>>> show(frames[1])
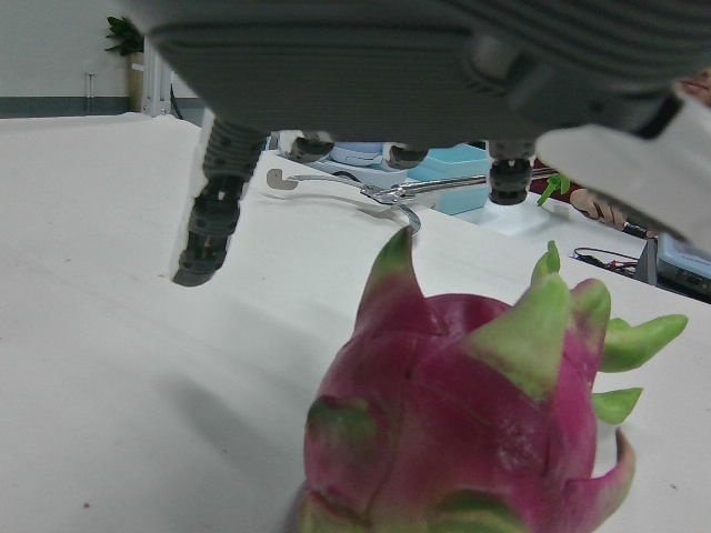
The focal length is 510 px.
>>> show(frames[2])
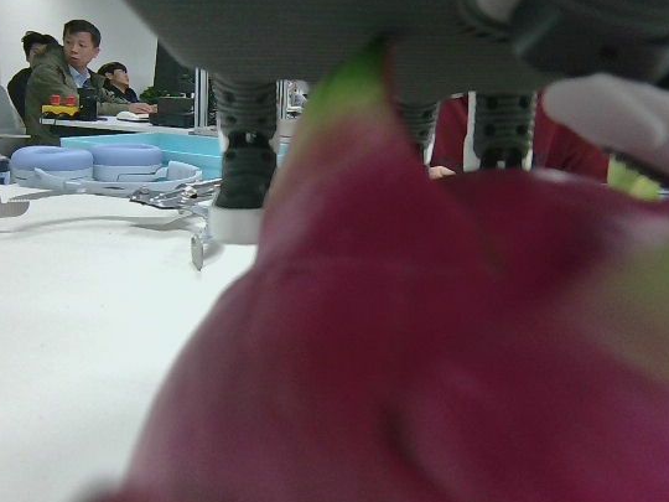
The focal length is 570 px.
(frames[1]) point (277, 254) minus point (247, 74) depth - 34 cm
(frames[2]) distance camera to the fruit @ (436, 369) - 8 cm
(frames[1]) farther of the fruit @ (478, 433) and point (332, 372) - Point (332, 372)
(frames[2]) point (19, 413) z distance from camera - 20 cm
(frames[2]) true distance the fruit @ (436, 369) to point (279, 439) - 2 cm
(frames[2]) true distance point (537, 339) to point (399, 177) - 3 cm
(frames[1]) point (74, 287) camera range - 33 cm
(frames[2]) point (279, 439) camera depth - 8 cm
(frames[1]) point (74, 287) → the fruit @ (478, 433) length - 29 cm
